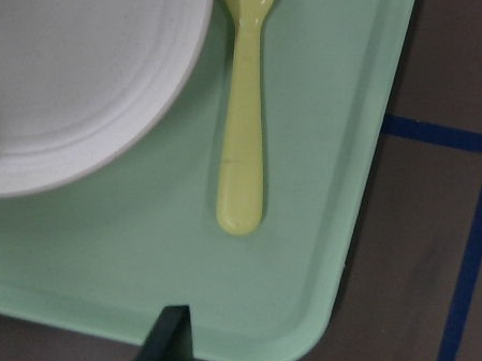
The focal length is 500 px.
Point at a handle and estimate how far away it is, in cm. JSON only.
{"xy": [239, 199], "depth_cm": 23.7}
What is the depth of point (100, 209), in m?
0.242
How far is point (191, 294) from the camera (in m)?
0.245
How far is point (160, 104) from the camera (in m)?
0.218
